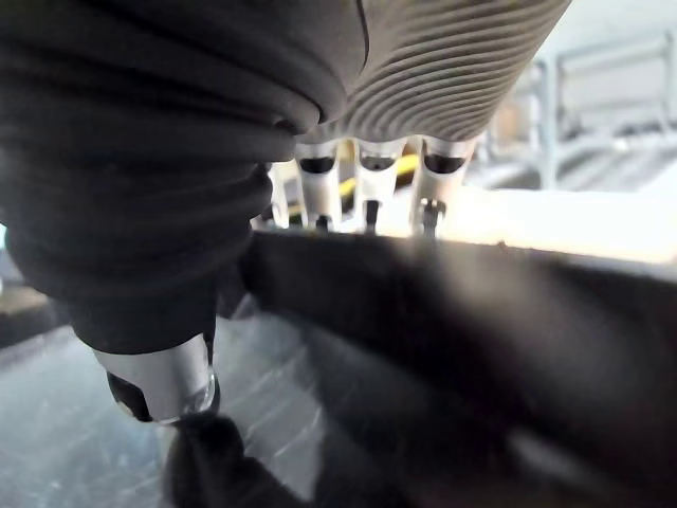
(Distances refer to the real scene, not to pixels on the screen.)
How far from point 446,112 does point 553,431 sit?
0.08 m

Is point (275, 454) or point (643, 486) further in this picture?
point (275, 454)

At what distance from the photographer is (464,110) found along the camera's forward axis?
0.08 meters

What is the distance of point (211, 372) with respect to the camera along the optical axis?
9.1 centimetres

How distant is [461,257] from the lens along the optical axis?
0.08 m

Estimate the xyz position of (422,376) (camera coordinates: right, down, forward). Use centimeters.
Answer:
(2.9, 3.4, 10.1)

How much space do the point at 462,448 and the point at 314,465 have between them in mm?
39

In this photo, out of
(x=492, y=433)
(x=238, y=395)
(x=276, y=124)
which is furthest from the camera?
(x=238, y=395)

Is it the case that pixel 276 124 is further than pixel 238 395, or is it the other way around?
pixel 238 395

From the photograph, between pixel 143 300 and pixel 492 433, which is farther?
pixel 492 433

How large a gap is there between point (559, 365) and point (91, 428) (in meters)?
0.15

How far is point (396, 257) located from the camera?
0.10 meters

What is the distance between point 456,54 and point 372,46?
0.02 m

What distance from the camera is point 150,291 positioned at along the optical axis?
0.203ft

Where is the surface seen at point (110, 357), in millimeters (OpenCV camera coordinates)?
(-49, 20, 71)

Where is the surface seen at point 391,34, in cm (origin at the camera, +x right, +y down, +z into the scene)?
(1.1, -4.2, 5.8)

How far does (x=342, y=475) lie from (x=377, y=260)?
6.1 cm

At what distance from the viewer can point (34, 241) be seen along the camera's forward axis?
0.170 ft

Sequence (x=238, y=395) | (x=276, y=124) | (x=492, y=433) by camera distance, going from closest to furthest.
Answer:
(x=276, y=124), (x=492, y=433), (x=238, y=395)

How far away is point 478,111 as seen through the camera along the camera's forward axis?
3.36 inches

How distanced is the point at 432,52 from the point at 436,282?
0.06 meters

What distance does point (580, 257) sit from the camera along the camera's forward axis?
0.222 feet

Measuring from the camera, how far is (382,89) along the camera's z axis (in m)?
0.07
